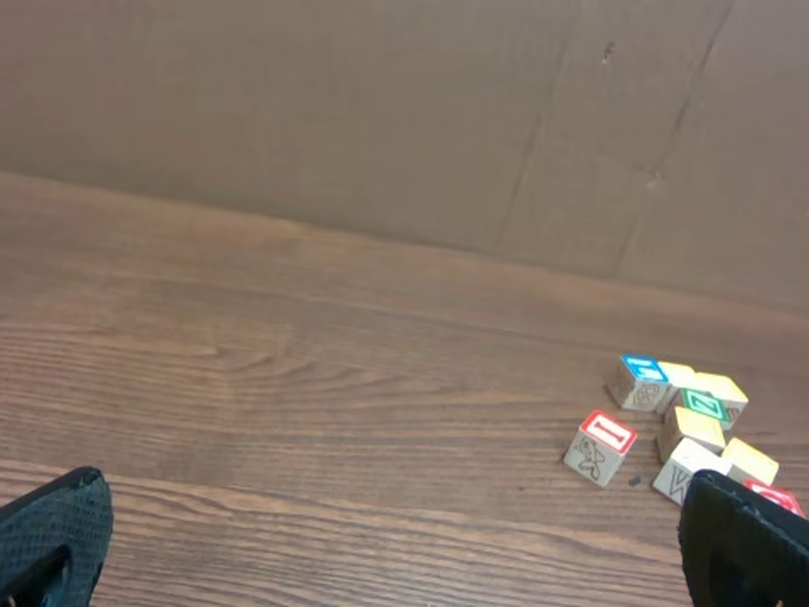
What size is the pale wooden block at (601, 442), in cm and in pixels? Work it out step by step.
Real size ≈ 4.1 cm
Edges: (582, 475), (615, 420)
Apparent size = sqrt((615 - 582)^2 + (475 - 420)^2) = 64 px
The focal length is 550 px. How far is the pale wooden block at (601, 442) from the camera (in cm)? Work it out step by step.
Distance = focal length * real size / apparent size = 550 * 4.1 / 64 = 35.2 cm
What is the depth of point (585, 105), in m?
0.56
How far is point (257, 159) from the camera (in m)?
0.59
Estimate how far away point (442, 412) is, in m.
0.38
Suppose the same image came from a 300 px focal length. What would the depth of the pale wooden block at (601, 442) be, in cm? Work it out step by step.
Distance = focal length * real size / apparent size = 300 * 4.1 / 64 = 19.2 cm
